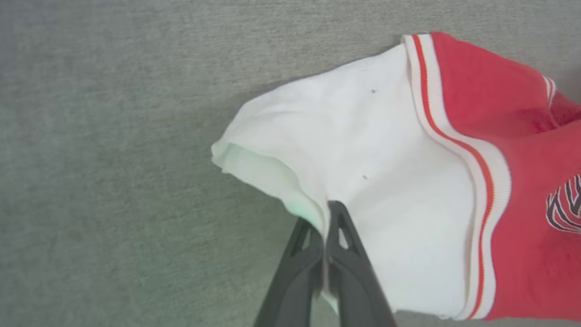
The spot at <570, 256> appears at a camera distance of 155 mm.
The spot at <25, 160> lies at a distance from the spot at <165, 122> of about 56 mm.
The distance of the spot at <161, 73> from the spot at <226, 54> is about 30 mm.
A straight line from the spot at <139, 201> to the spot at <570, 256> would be 233 mm long.
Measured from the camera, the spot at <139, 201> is 137 mm away.
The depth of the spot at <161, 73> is 141 mm.
